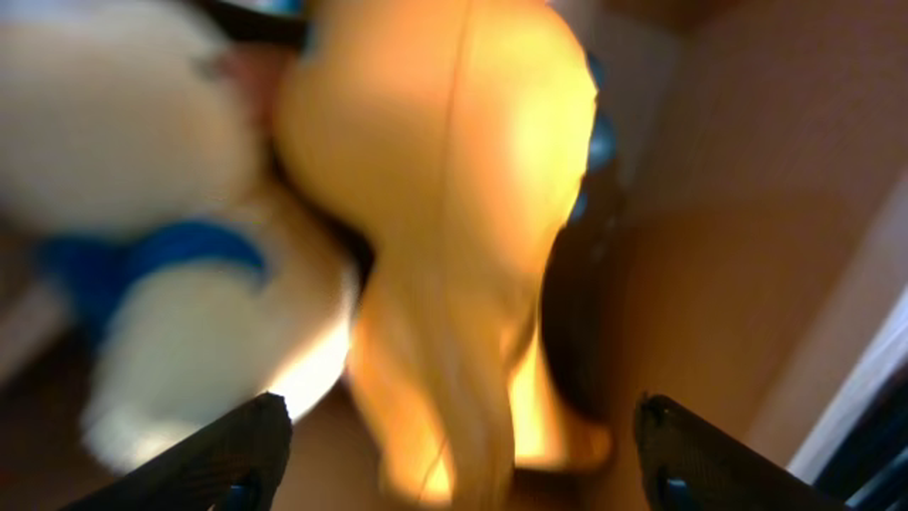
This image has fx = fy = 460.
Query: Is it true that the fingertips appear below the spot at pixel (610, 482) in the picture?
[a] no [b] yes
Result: [a]
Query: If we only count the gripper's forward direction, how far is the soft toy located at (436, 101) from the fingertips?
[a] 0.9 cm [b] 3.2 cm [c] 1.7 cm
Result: [b]
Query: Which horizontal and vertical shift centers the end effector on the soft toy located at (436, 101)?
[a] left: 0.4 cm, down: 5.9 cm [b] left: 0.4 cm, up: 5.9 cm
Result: [b]
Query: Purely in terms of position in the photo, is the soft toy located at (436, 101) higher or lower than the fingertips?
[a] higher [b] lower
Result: [a]
